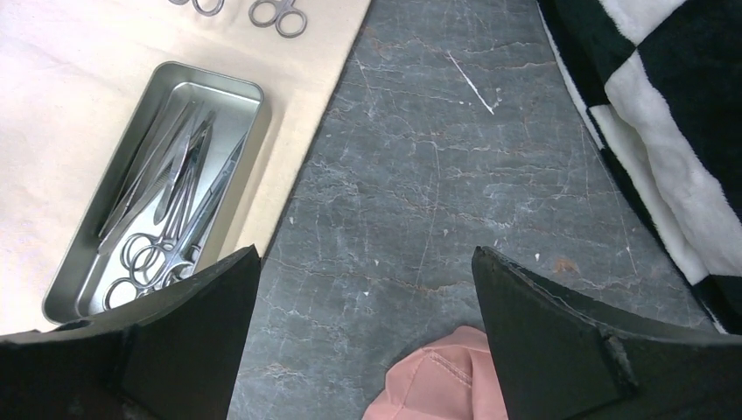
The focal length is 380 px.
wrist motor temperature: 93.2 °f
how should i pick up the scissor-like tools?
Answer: by the ring handles, keeping clear of the tips
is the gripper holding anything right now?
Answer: no, the gripper's jaws are open with nothing between them.
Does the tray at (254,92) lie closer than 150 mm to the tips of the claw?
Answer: Nope.
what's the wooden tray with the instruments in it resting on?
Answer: it's metal, not wooden, and it's on a pale cloth
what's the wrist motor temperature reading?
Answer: 93.2 °f
